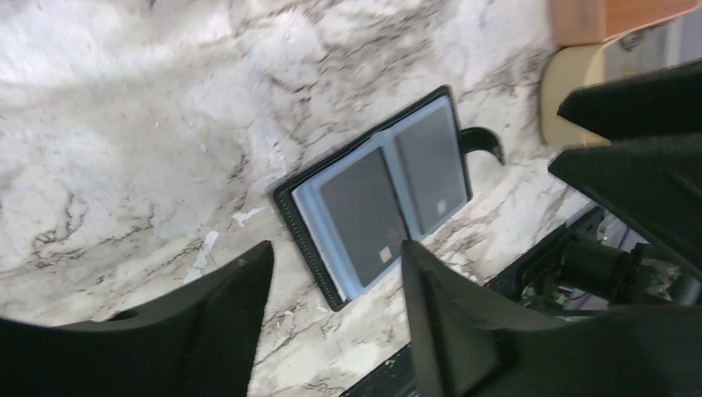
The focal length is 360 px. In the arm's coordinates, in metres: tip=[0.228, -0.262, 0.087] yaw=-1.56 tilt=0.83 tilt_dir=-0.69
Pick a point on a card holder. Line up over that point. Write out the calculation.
Card holder: at (381, 192)
Going straight down, the gripper lands at: (264, 205)
Error right in the picture ≈ 0.077 m
Error up in the picture ≈ -0.001 m
Picture right, in the arm's axes = (cos(yaw), sin(yaw)) = (cos(-1.56), sin(-1.56)) = (0.011, -1.000)
Picture up, in the arm's axes = (-sin(yaw), cos(yaw)) = (1.000, 0.011)
Move = error right × picture right + error up × picture up = 0.077 × (0.011, -1.000) + (-0.001) × (1.000, 0.011) = (0.000, -0.077) m
New position = tip + move = (0.228, -0.262) + (0.000, -0.077) = (0.228, -0.339) m
Length of the move = √(0.000² + (-0.077)²) = 0.077 m
Lined up already (within 0.02 m)? 0.077 ≥ 0.02, so no
